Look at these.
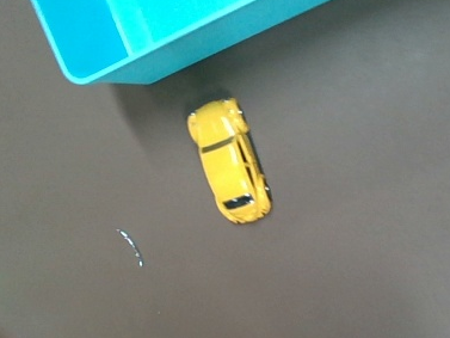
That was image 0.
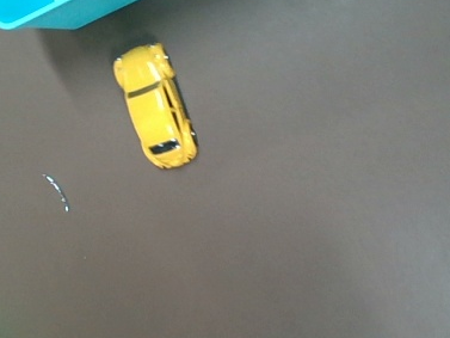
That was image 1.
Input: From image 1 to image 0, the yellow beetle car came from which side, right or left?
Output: left
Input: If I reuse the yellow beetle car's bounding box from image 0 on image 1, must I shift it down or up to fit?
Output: up
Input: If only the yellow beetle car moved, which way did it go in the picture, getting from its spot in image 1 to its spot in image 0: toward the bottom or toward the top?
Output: toward the bottom
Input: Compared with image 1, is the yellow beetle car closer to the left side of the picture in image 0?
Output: no
